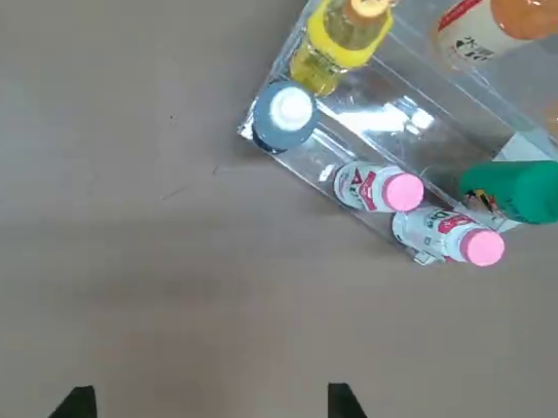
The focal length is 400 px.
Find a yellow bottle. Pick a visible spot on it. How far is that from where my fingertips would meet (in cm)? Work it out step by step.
Where the fingertips would meet: at (215, 387), depth ≈ 15.6 cm
Yellow bottle: at (346, 30), depth ≈ 30.3 cm
Forward = object depth - fingertip depth = 30.3 - 15.6 = 14.7 cm
Right of the fingertips ≈ 9.2 cm
Down from the fingertips ≈ -22.2 cm
Total distance = sqrt(forward^2 + right^2 + down^2) = sqrt(14.7^2 + 9.2^2 + (-22.2)^2) = 28.2 cm
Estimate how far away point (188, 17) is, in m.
0.56
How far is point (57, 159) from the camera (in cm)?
60.7
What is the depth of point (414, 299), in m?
0.64
